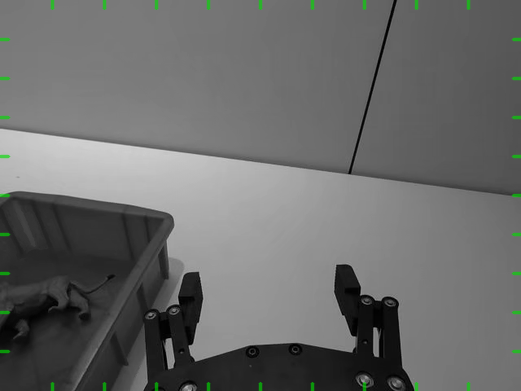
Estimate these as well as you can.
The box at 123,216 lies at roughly 319 millimetres from the camera.
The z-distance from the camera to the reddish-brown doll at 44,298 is 285 millimetres.
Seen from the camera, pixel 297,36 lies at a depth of 455 millimetres.
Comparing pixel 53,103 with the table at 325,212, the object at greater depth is pixel 53,103.
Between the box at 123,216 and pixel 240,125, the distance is 286 millimetres.
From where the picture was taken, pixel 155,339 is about 135 millimetres away.
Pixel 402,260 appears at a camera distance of 391 millimetres.
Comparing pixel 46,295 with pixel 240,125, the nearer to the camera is pixel 46,295.
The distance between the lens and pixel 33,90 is 559 millimetres.
